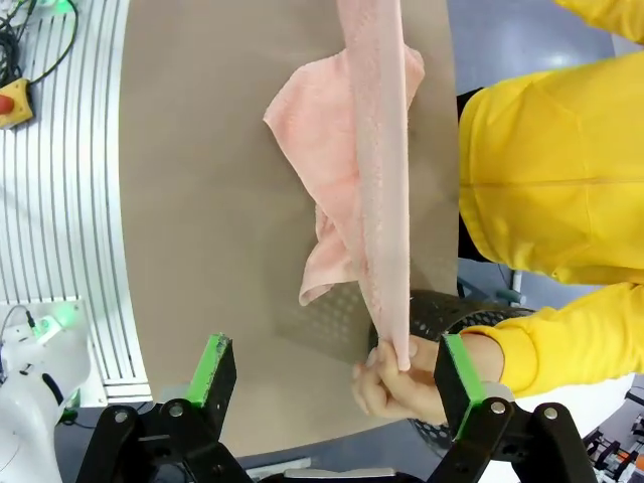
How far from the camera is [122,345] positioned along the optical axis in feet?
2.114

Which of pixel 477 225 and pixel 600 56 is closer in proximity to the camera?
pixel 477 225

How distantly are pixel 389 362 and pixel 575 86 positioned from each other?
0.503m

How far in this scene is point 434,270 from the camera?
0.681m

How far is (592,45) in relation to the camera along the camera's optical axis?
6.416 feet

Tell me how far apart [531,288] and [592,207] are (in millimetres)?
1898

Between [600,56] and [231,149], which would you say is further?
[600,56]

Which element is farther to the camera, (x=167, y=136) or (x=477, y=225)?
(x=477, y=225)

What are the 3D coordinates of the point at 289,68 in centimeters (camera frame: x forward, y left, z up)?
(53.5, 5.5, 28.9)

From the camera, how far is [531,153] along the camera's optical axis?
50.8cm

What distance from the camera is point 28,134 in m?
0.523

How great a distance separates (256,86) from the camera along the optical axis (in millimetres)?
524

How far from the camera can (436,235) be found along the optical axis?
0.671m

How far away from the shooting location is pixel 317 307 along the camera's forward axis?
61.5 cm

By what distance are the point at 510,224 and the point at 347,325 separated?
34.8cm

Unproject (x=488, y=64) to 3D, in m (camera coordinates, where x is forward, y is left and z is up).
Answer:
(1.668, -0.899, 1.003)

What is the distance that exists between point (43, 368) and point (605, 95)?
972mm

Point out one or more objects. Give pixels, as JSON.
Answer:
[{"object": "towel", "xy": [378, 180]}]
